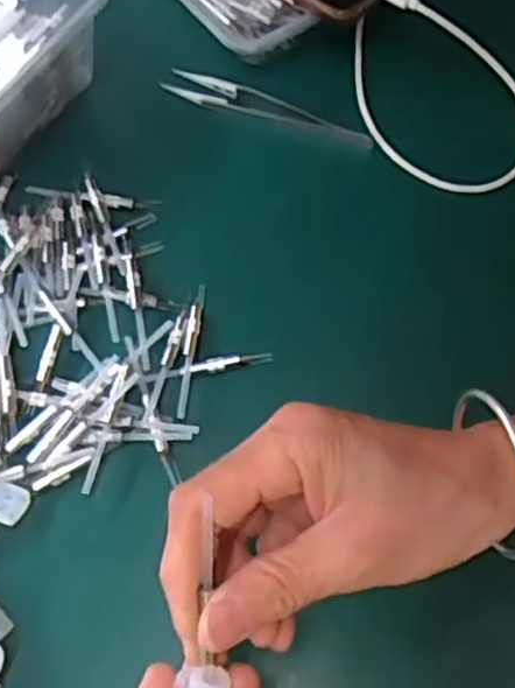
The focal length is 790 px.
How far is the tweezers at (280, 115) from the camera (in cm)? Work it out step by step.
Edge pixels: (163, 82), (371, 139)
Actual span across the view: about 12.3 cm
Apparent span = sqrt((371 - 163)^2 + (139 - 82)^2) = 216 px
Distance = focal length * actual span / apparent span = 790 * 12.3 / 216 = 45.0 cm
